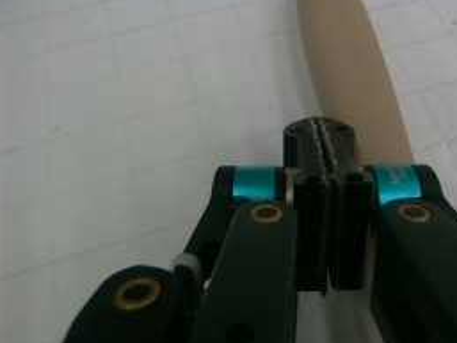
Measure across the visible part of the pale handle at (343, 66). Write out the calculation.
Real size ≈ 2.0 cm
Edge pixels: (312, 77), (381, 54)
Size in the image = √((381 − 312)² + (77 − 54)²) = 73 px
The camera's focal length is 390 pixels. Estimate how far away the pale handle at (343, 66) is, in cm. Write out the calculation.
Distance = focal length × real size ÷ size in the image = 390 × 2.0 ÷ 73 = 10.7 cm
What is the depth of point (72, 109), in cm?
12.9
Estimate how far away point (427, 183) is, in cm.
7.5
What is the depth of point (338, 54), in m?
0.103
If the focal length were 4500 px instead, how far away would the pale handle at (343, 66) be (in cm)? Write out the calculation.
Distance = focal length × real size ÷ size in the image = 4500 × 2.0 ÷ 73 = 123.3 cm
